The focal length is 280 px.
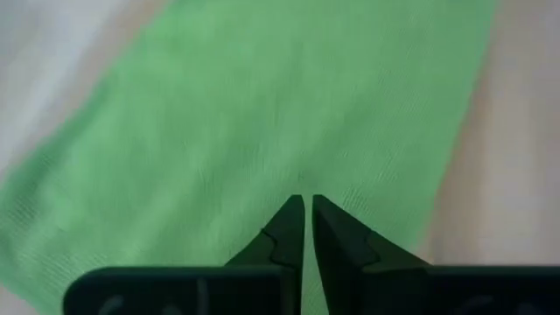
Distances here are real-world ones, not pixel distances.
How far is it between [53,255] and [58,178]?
42 millimetres

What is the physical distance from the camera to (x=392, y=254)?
0.204 ft

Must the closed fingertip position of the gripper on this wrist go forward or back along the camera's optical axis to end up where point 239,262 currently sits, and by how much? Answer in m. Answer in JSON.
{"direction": "back", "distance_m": 0.051}

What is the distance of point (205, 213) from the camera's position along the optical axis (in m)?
0.141

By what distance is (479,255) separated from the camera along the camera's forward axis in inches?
4.73

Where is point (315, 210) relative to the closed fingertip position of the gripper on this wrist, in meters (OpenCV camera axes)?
(0.001, -0.002, -0.014)

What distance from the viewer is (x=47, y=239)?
0.143m

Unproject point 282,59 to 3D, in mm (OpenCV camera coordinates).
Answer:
(0, -59, 166)

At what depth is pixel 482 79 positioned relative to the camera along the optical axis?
0.153 metres

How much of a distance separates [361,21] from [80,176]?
0.187 m

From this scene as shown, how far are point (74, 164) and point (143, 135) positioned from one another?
42mm

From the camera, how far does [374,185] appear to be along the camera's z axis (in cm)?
13.4

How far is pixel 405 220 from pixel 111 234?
14.3cm

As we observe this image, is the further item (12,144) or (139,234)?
(12,144)

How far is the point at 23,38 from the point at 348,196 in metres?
0.255

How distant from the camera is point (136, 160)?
154 millimetres

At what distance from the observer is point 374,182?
0.134 metres

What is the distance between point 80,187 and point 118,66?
8.1cm

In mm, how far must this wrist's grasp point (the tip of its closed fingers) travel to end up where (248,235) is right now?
41

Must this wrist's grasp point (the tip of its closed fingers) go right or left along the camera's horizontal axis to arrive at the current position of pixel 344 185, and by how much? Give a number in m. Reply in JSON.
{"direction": "right", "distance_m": 0.020}

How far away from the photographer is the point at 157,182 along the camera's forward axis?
14.9cm

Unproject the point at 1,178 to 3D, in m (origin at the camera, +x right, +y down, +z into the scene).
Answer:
(-0.158, 0.011, 0.158)

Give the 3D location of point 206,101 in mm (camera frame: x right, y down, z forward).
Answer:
(-43, -33, 162)

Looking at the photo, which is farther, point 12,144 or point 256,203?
point 12,144
